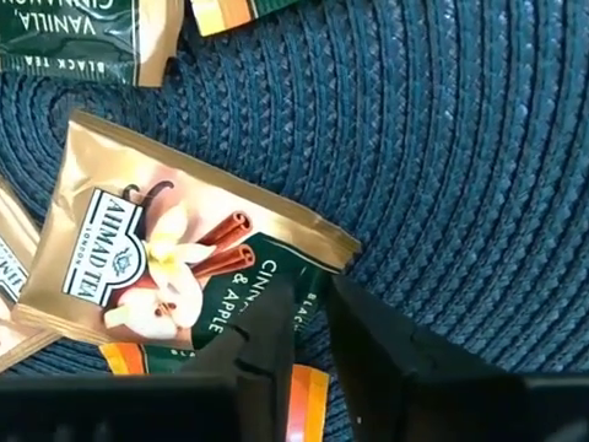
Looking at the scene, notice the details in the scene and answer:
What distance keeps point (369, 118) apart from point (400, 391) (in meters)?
0.054

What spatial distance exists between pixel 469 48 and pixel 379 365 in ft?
0.207

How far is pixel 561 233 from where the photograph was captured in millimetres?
86

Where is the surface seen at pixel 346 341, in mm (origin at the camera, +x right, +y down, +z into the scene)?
(11, 26, 87)

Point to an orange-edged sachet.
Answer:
[296, 392]

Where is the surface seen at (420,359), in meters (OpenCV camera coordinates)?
(0.019, 0.021, 0.062)

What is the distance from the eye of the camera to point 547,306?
91 millimetres

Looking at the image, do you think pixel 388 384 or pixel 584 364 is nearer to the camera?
pixel 388 384

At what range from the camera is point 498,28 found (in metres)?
0.078

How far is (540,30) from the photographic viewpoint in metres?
0.077

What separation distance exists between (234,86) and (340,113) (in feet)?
0.078

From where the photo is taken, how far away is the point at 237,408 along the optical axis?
1.35 inches

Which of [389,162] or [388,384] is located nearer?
[388,384]

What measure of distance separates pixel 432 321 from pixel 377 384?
33 mm

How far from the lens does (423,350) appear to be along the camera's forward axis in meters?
0.065

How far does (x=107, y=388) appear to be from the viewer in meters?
0.033

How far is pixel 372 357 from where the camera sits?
7.2cm
